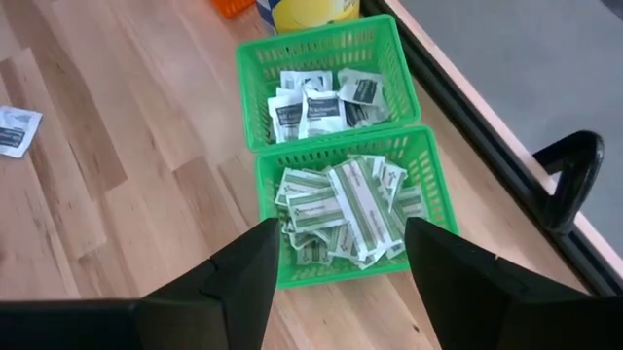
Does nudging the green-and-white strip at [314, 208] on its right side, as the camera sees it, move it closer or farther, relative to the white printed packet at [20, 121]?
closer
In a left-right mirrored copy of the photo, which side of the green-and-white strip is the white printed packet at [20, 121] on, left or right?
right
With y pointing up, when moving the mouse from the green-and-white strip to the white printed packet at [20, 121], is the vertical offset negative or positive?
positive
